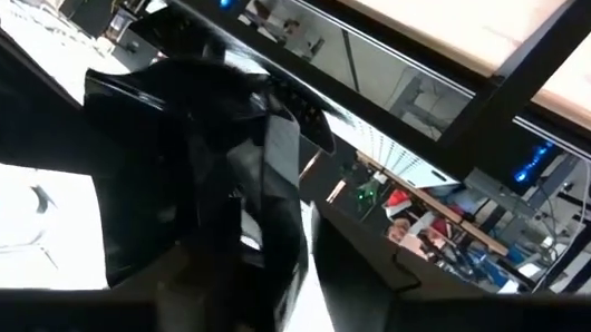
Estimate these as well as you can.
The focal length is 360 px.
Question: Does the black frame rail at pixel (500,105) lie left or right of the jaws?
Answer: It's right for the black frame rail at pixel (500,105).

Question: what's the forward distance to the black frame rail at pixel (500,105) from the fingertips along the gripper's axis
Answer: Close to 8.9 cm.

